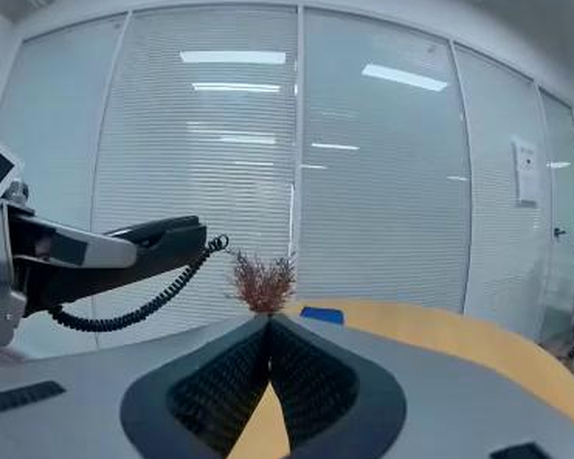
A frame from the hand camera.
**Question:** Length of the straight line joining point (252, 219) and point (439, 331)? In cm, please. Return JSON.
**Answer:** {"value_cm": 84.9}

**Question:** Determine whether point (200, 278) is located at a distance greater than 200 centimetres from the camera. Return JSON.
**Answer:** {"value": false}

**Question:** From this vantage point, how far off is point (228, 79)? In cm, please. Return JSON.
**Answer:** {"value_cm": 100.3}

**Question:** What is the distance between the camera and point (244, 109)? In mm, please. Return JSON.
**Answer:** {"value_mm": 1022}

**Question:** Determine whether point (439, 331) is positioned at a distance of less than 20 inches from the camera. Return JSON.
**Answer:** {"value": false}

